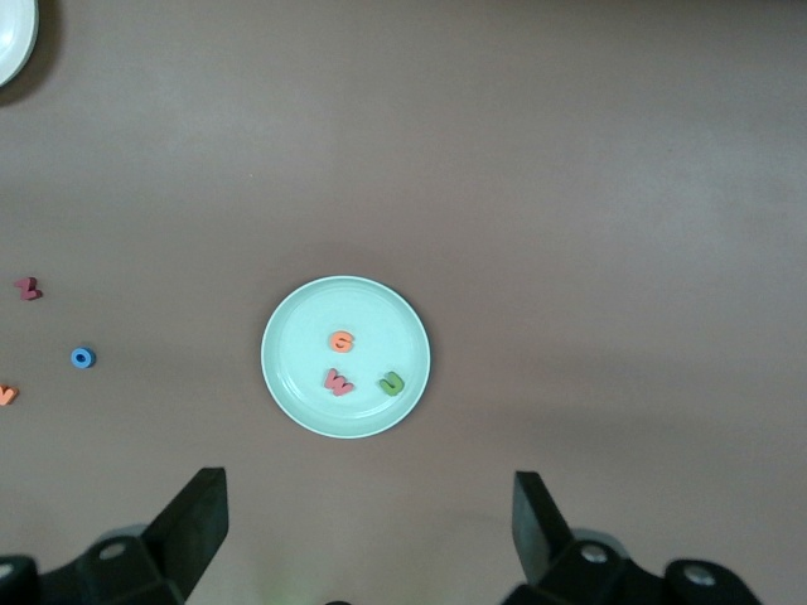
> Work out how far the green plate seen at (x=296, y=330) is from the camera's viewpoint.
58.5 centimetres
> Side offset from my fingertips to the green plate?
11.7 centimetres to the left
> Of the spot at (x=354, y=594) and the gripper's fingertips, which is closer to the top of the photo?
the gripper's fingertips
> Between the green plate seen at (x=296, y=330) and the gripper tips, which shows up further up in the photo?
the green plate seen at (x=296, y=330)
